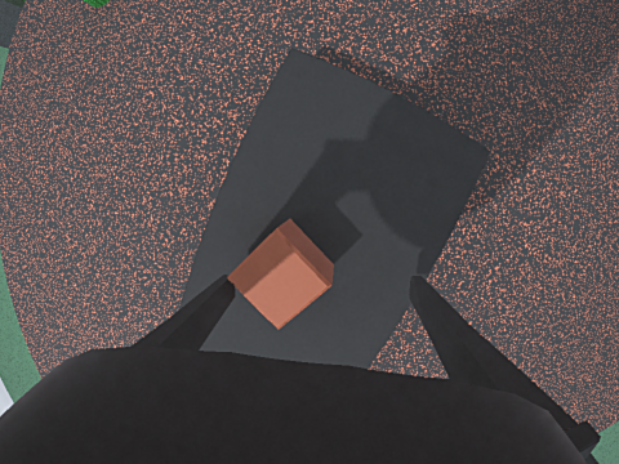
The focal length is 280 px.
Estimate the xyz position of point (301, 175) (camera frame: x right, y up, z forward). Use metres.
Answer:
(-0.004, 0.026, 0.128)

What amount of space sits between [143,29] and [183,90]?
0.077m

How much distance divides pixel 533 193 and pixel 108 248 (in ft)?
1.008

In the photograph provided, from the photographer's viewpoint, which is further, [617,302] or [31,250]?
[31,250]

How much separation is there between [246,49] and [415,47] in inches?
4.07

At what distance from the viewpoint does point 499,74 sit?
0.133m

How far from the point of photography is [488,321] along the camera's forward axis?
16.2 cm

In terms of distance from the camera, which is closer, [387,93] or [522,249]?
[387,93]

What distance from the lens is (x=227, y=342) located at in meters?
0.148

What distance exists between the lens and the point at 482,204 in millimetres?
150

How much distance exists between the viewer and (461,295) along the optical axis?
161mm

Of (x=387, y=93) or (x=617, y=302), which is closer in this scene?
(x=387, y=93)

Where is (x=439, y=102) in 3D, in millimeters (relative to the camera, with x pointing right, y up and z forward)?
(75, 77, 142)

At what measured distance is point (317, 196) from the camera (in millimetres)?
129

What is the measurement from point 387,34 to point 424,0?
0.135ft

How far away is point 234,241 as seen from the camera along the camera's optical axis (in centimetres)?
13.7

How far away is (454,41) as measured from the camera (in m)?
0.133
